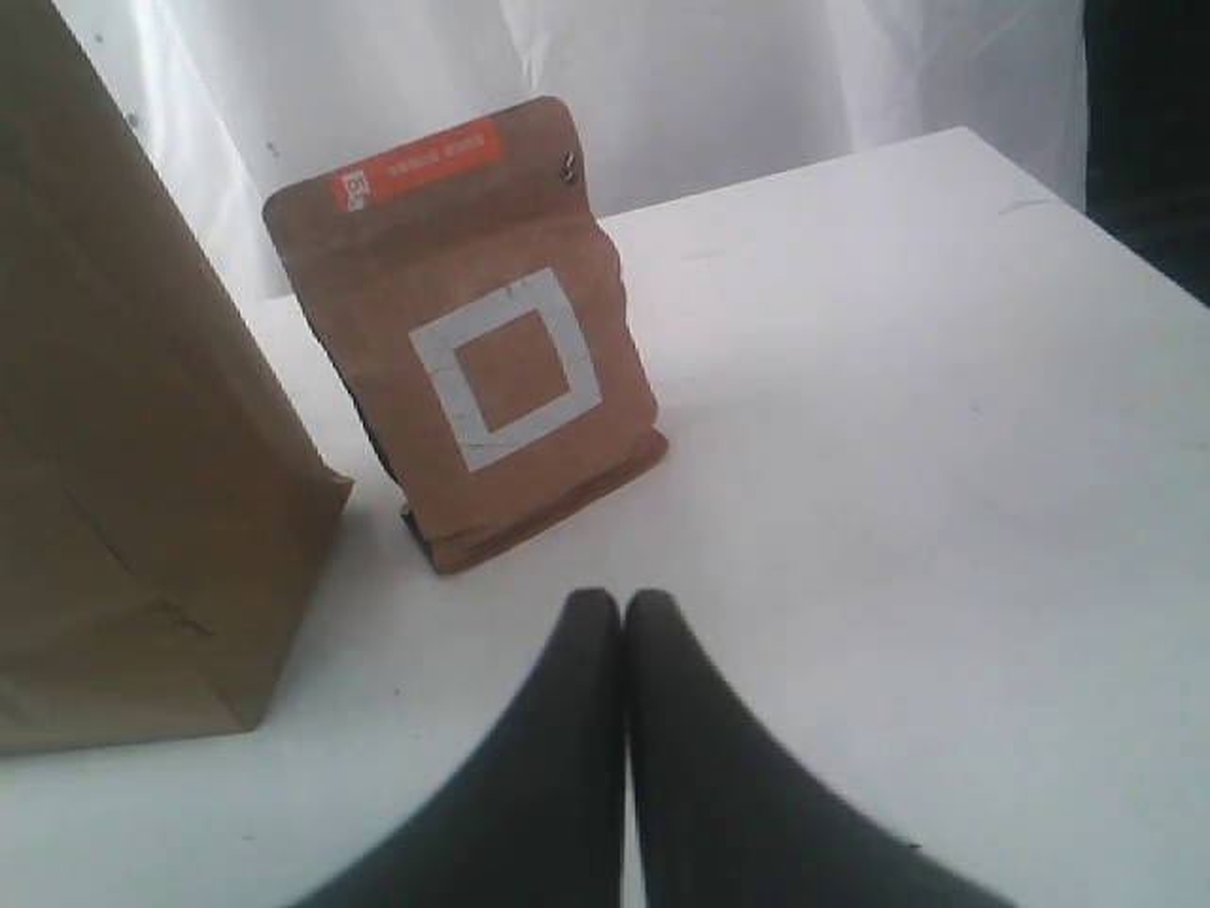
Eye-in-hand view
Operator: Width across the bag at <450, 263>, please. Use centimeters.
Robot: 12.6 centimeters
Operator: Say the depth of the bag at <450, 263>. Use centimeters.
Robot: 38.0 centimeters
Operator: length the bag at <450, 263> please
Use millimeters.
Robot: 180 millimeters
